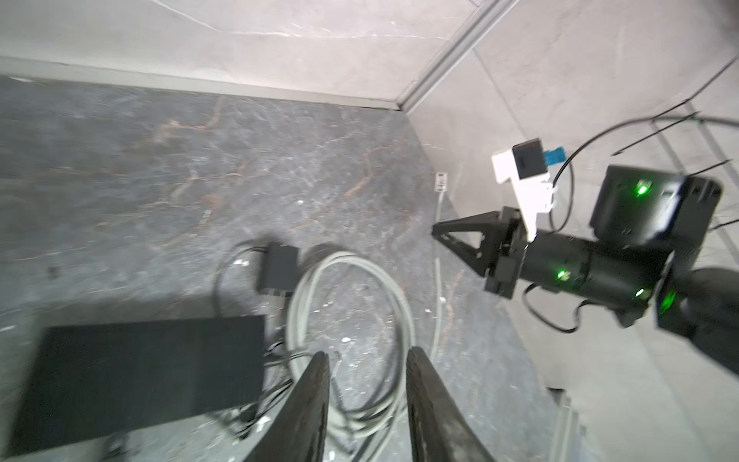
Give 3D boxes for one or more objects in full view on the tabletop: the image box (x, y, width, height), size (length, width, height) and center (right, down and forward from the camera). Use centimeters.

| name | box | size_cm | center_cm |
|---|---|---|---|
| black power adapter | [257, 242, 42, 54] | [5.1, 4.0, 2.2] | [-10.3, 3.9, 29.1] |

